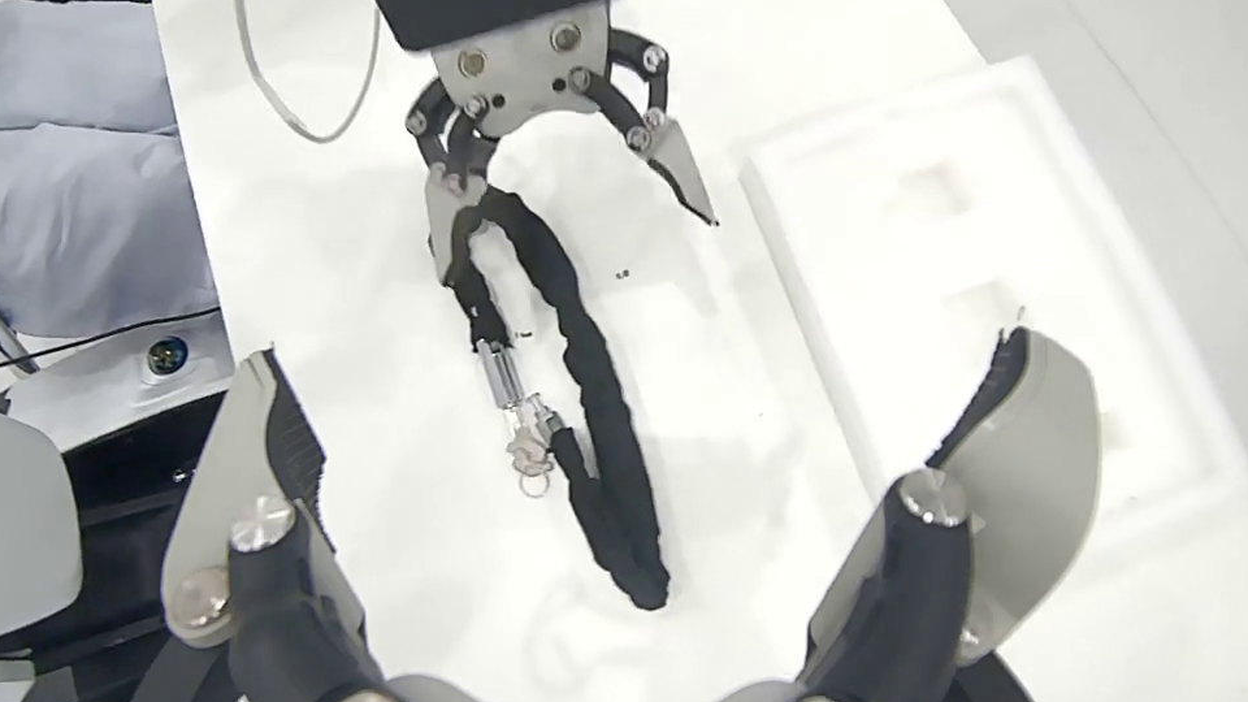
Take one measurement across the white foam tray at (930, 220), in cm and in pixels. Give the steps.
Real size ≈ 21.7 cm
Edge pixels: (829, 392), (1147, 264)
Size in pixels = √((1147 - 829)² + (392 - 264)²) = 343 px
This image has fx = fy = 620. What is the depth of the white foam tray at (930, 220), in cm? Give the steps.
Distance from the camera = focal length · real size / size in pixels = 620 · 21.7 / 343 = 39.2 cm
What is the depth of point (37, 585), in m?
0.393
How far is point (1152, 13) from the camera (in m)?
1.080
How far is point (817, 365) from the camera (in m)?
0.414
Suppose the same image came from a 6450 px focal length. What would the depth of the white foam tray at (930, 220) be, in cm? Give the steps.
Distance from the camera = focal length · real size / size in pixels = 6450 · 21.7 / 343 = 408.1 cm
